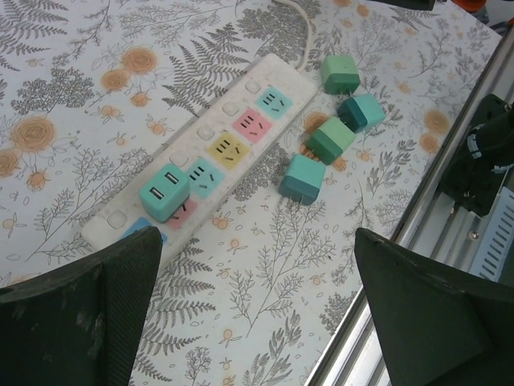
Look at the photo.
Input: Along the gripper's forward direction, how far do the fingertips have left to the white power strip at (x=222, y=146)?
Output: Around 0.172 metres forward.
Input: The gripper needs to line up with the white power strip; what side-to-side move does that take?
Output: 0.037 metres left, roughly.
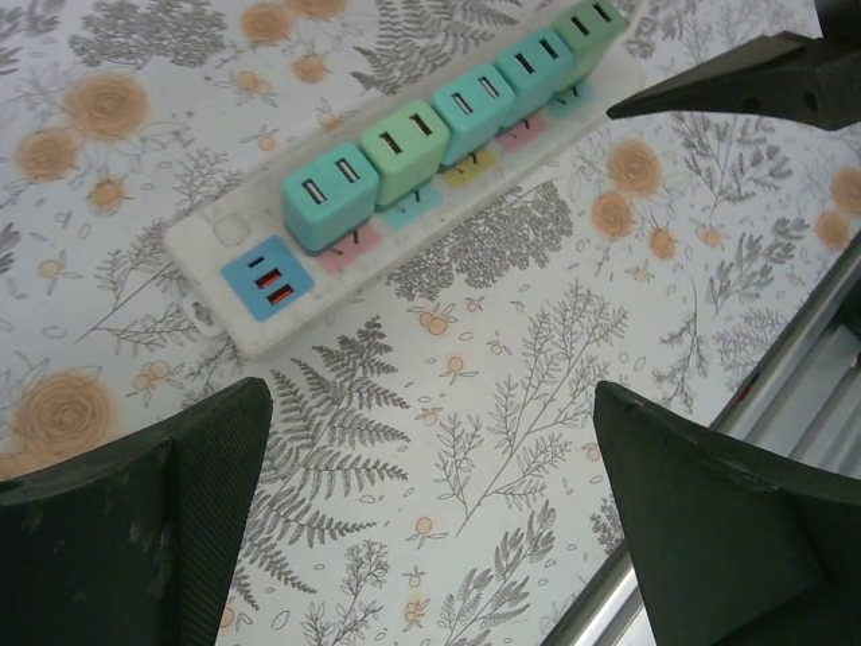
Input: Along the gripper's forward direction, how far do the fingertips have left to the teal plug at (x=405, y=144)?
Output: Around 0.136 metres forward.
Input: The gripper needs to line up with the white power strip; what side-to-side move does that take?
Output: 0.101 metres left, roughly.
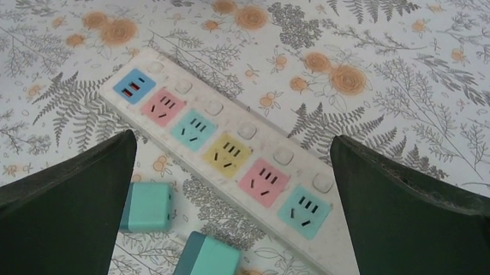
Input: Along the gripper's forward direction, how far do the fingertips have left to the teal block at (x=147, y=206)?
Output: Around 0.035 metres forward.
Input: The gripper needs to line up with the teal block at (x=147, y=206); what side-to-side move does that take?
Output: 0.076 metres left, roughly.
